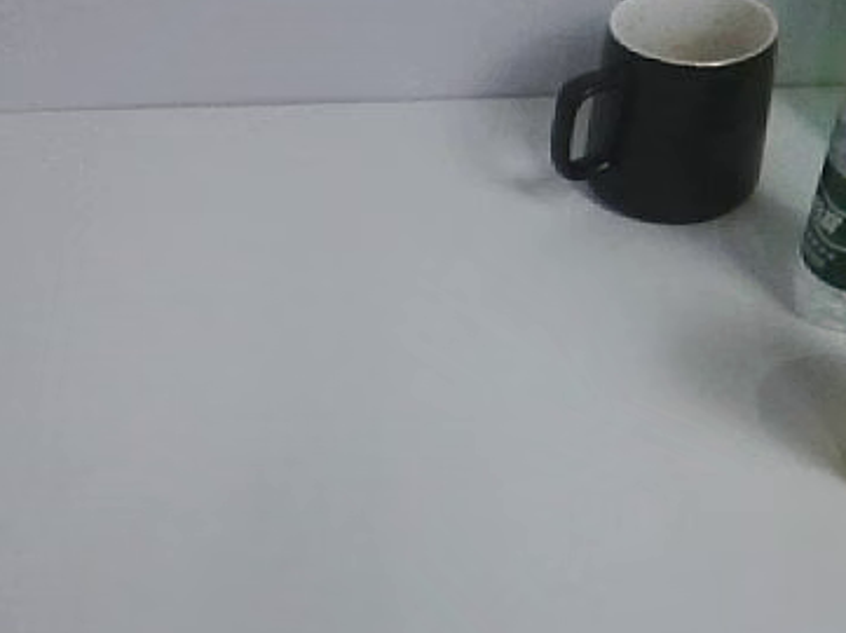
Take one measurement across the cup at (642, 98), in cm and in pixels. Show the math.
Real span ≈ 10.3 cm
Edges: (563, 87), (767, 116)
Span in the image = sqrt((767 - 563)^2 + (116 - 87)^2) = 206 px
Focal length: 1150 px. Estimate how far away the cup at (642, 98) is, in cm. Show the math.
Depth = focal length * real span / span in the image = 1150 * 10.3 / 206 = 57.5 cm
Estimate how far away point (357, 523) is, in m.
0.46
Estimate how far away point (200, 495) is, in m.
0.47
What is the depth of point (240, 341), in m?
0.54
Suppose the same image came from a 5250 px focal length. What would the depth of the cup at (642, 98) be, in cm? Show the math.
Depth = focal length * real span / span in the image = 5250 * 10.3 / 206 = 262.5 cm
